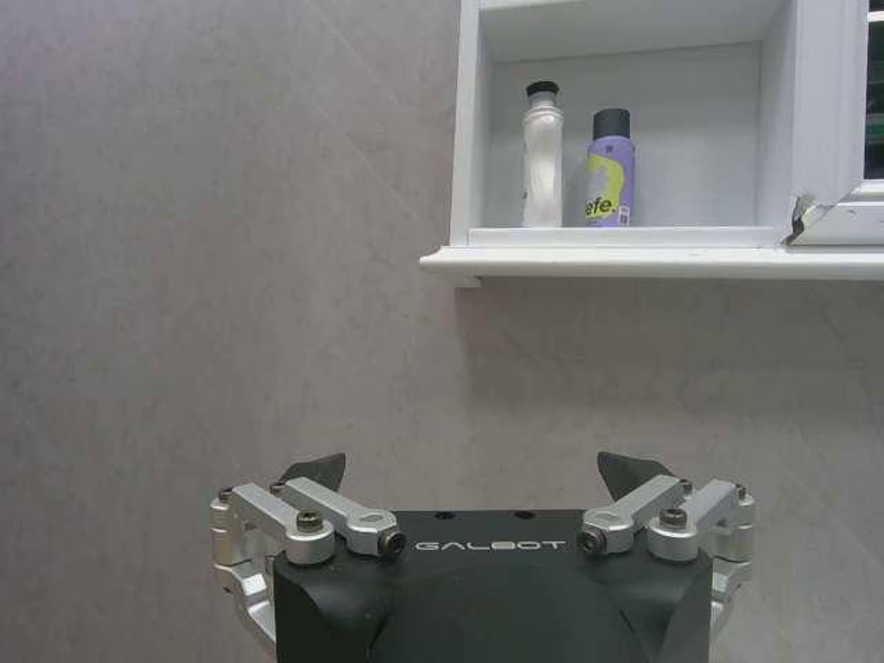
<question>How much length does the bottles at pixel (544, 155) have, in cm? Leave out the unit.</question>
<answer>13.9</answer>
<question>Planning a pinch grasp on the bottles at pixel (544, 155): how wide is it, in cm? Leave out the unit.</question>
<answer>3.3</answer>
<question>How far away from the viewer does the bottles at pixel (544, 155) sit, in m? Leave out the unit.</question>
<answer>0.504</answer>
